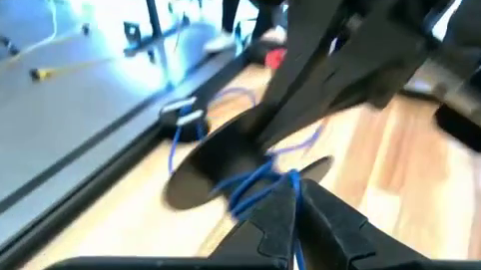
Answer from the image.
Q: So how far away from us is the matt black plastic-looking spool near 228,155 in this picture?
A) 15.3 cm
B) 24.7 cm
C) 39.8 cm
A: A
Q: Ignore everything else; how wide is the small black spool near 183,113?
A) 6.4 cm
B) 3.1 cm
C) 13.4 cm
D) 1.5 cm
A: A
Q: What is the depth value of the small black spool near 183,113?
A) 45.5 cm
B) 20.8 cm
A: A
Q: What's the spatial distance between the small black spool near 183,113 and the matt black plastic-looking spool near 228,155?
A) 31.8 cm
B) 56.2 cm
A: A
